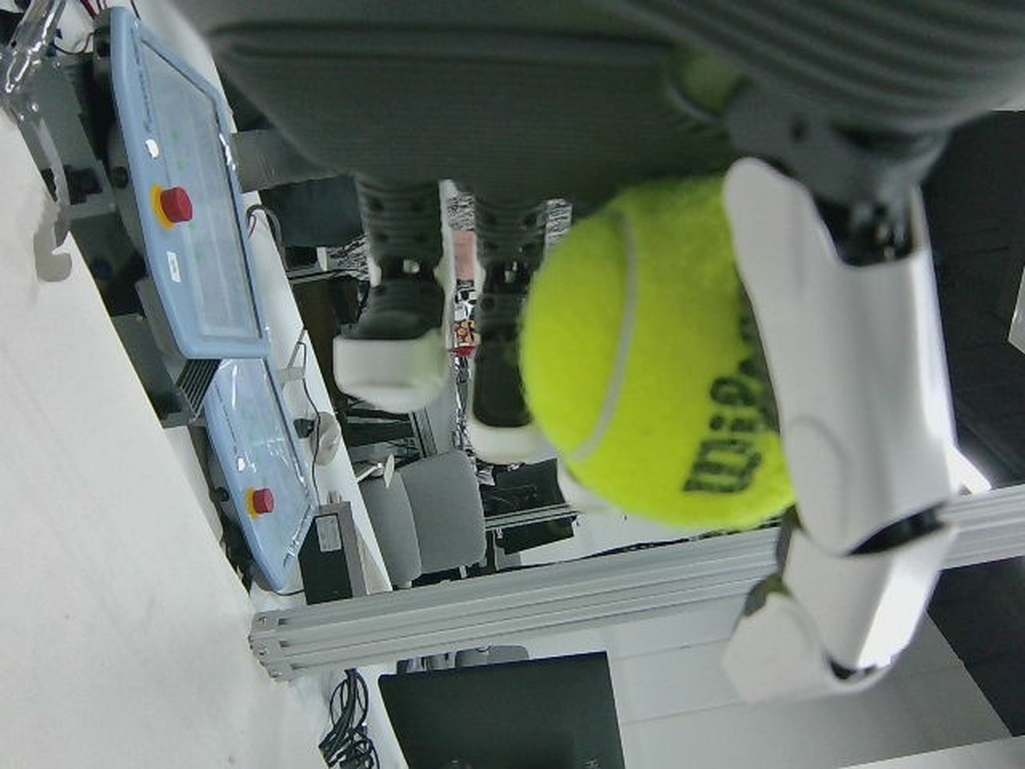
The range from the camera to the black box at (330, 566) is 42.1 inches.
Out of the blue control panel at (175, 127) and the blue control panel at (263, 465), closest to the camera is the blue control panel at (175, 127).
